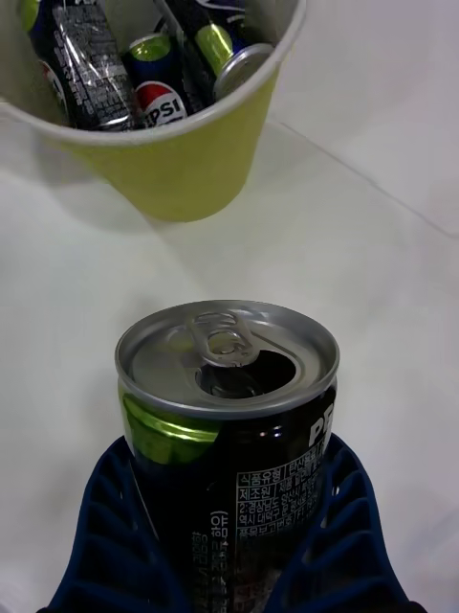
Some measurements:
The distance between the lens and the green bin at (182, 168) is 24 centimeters.
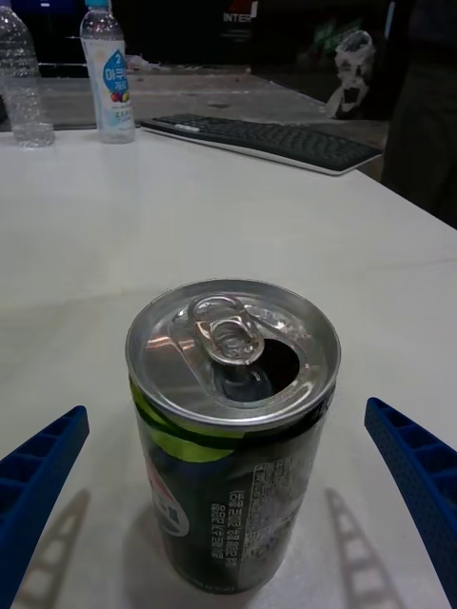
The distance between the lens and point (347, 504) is 16 centimeters.
